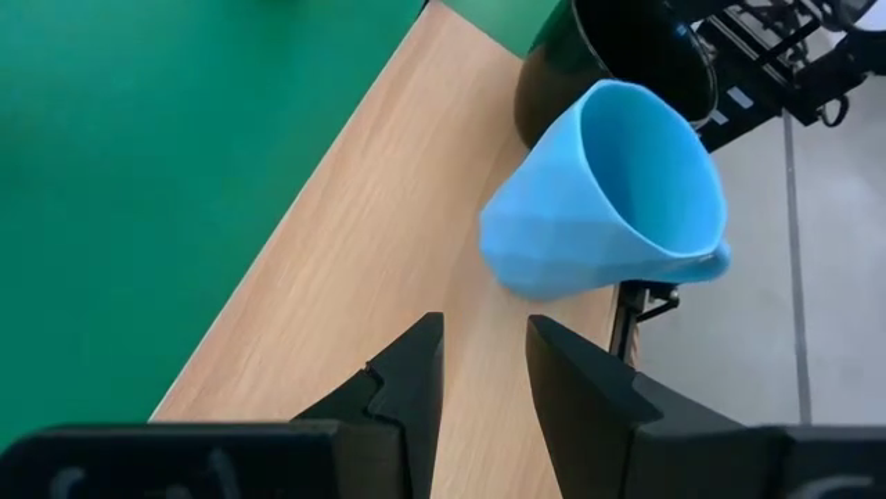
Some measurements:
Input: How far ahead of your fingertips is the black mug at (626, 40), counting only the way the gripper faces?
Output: 23 cm along the approach axis.
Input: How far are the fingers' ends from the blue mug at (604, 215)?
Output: 9 cm from the fingertips.
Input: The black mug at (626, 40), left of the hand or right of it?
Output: Right for the black mug at (626, 40).
